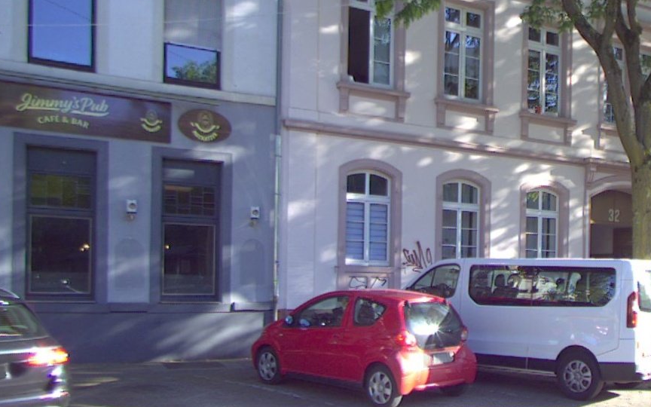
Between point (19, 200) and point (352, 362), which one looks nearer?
point (352, 362)

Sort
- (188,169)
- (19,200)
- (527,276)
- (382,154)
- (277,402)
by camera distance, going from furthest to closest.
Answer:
(382,154) > (188,169) > (19,200) > (527,276) > (277,402)

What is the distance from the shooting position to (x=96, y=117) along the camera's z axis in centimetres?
1371

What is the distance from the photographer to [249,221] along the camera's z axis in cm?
1455

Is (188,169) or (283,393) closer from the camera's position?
(283,393)

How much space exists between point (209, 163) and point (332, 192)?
7.90 feet

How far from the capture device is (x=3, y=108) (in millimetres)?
13249

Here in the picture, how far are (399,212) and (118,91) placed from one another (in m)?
5.72

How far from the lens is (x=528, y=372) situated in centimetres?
1153

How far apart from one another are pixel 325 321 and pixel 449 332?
67.3 inches

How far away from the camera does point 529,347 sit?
10.5 m

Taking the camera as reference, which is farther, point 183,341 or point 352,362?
point 183,341

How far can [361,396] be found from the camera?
9.47 metres

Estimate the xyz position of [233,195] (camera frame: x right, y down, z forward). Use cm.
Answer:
(-167, -12, 1452)

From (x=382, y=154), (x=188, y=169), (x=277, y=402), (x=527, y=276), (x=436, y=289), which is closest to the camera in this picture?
(x=277, y=402)

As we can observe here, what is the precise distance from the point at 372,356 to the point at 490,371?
286 cm

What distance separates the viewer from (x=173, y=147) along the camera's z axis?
14.2 metres

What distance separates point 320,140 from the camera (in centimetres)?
1520

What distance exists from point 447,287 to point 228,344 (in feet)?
15.3

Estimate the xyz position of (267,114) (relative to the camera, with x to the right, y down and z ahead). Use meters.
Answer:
(-1.05, -1.61, 14.79)

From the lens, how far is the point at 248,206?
14409 mm

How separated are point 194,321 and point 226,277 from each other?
3.16 feet

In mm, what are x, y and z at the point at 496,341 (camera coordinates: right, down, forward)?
(2573, 1999, 10916)
